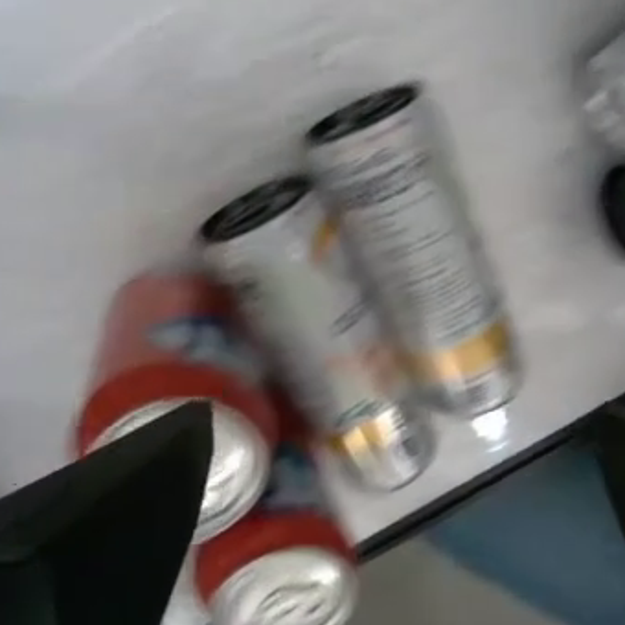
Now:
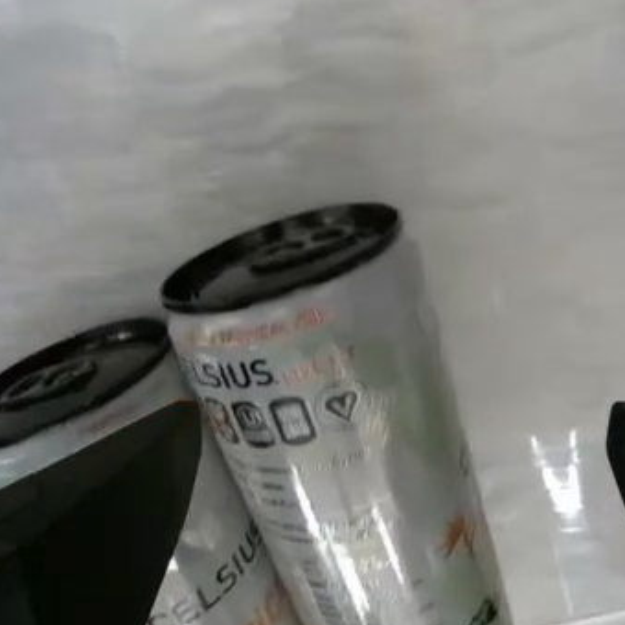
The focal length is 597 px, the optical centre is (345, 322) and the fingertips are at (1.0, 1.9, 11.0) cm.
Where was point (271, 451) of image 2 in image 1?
[385, 203]
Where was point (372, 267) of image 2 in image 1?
[410, 106]
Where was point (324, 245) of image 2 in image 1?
[384, 102]
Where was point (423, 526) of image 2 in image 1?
[459, 236]
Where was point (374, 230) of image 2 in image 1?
[402, 95]
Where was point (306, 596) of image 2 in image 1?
[405, 293]
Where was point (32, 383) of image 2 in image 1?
[235, 215]
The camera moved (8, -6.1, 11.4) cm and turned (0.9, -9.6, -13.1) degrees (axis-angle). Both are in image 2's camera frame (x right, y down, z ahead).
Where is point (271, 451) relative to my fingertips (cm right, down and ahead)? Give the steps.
Match in image 1: (385, 203)
Lens distortion: small
Without the rotation = (385, 203) rotated by (-0.9, 9.6, 13.1) degrees = (512, 233)
Parallax in x = 512 - 271 = 241 px
Pixels from centre = 512 - 345 = 167 px
Depth = (focal length · move right - pixels from centre · move ahead) / parallax = (597 · 8 - 167 · 11.4) / 241 = (4776 - 1903.8) / 241 = 2872.2 / 241 = 11.9 cm
Right of the camera = (x - centre x) · depth / focal length = (271 - 345) · 11.9 / 597 = -1.5 cm
Down from the camera = (y - centre y) · depth / focal length = (451 - 322) · 11.9 / 597 = 2.6 cm
From the fingertips = (right, down, depth) - fingertips = (-1.5, 2.6, 11.9) - (1.0, 1.9, 11.0) = (-2.5, 0.7, 0.9) cm
Between the fingers? maybe
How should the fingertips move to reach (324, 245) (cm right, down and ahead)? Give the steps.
Match in image 1: (384, 102)
Lens distortion: small
Without the rotation = (384, 102) rotated by (-0.9, 9.6, 13.1) degrees = (535, 132)
Parallax in x = 535 - 324 = 211 px
Pixels from centre = 535 - 345 = 190 px
Depth = (focal length · move right - pixels from centre · move ahead) / parallax = (597 · 8 - 190 · 11.4) / 211 = (4776 - 2166) / 211 = 2610 / 211 = 12.4 cm
Right of the camera = (x - centre x) · depth / focal length = (324 - 345) · 12.4 / 597 = -0.4 cm
Down from the camera = (y - centre y) · depth / focal length = (245 - 322) · 12.4 / 597 = -1.6 cm
From the fingertips = (right, down, depth) - fingertips = (-0.4, -1.6, 12.4) - (1.0, 1.9, 11.0) = (-1.4, -3.5, 1.4) cm
Between the fingers? no
